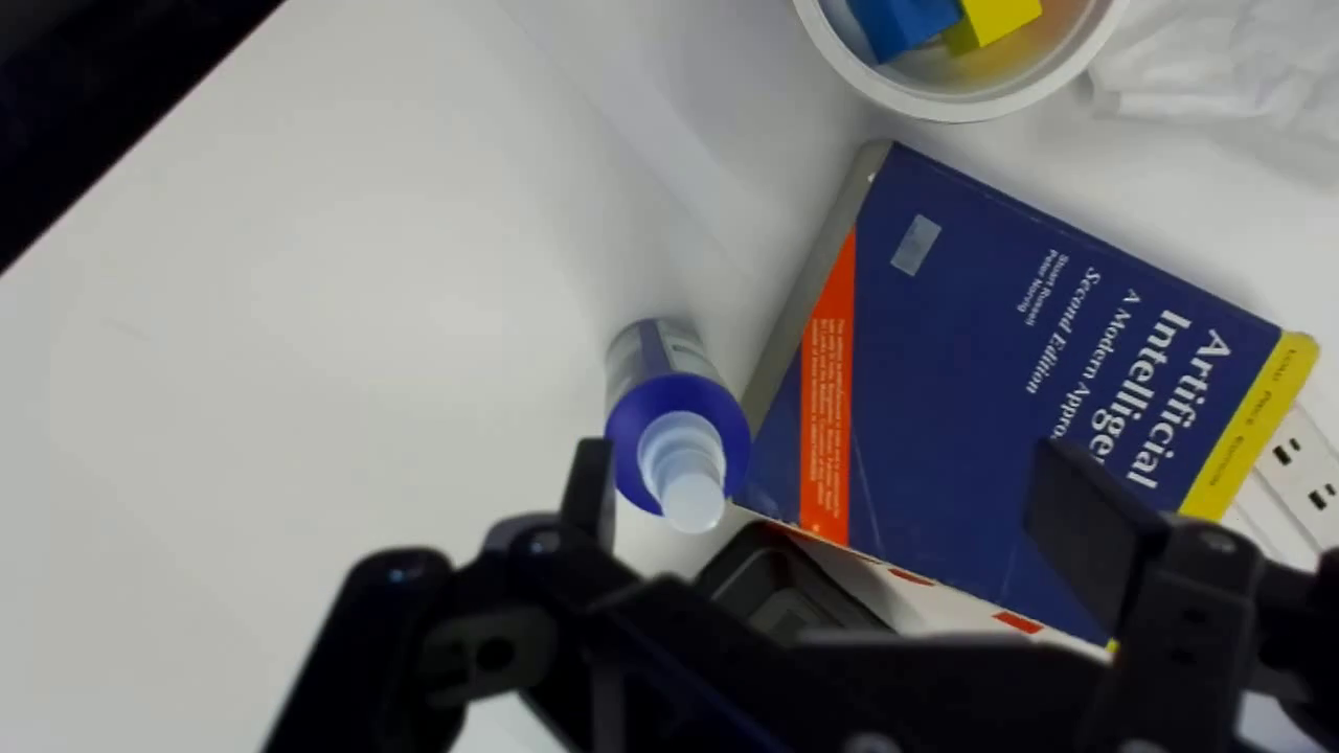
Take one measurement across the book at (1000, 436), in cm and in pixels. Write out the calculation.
True size ~ 18.3 cm
Endpoints: (933, 579), (1095, 237)
Size in the image = sqrt((1095 - 933)**2 + (579 - 237)**2) = 378 px
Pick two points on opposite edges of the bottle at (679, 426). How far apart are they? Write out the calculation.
True size ~ 4.9 cm
Endpoints: (606, 426), (747, 426)
Size in the image = 747 - 606 = 141 px
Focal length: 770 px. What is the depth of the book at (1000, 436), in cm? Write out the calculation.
Depth = focal length * true size / size in the image = 770 * 18.3 / 378 = 37.3 cm
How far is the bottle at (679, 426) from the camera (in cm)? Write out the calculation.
Depth = focal length * true size / size in the image = 770 * 4.9 / 141 = 26.8 cm
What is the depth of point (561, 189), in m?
0.38
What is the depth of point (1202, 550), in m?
0.11
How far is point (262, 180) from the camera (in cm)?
36.8
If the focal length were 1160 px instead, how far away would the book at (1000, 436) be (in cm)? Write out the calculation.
Depth = focal length * true size / size in the image = 1160 * 18.3 / 378 = 56.2 cm
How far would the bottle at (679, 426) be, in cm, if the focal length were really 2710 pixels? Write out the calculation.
Depth = focal length * true size / size in the image = 2710 * 4.9 / 141 = 94.2 cm
